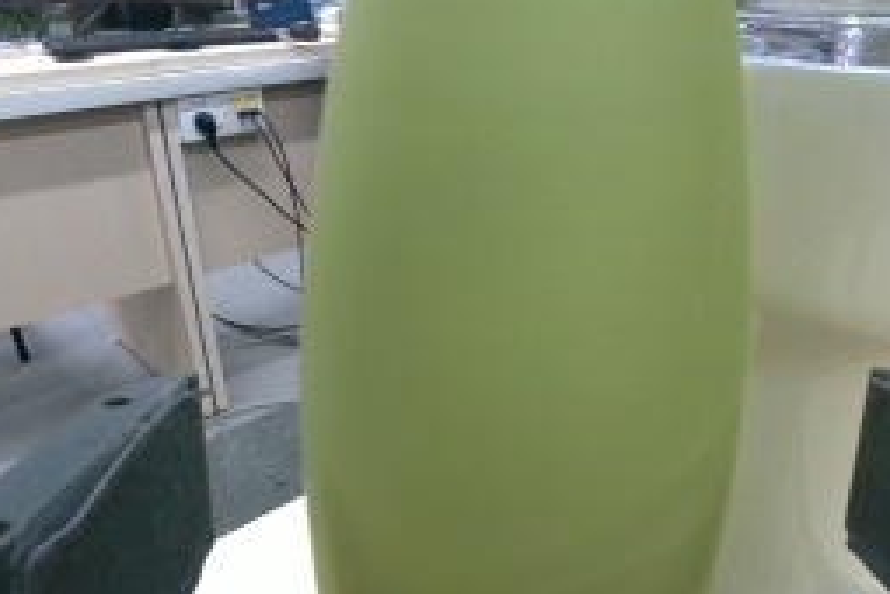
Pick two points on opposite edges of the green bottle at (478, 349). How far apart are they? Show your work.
Real size ≈ 5.9 cm
Endpoints: (301, 349), (748, 349)
Size in the image = 748 − 301 = 447 px
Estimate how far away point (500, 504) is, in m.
0.09
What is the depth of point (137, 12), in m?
1.66
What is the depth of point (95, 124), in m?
1.31
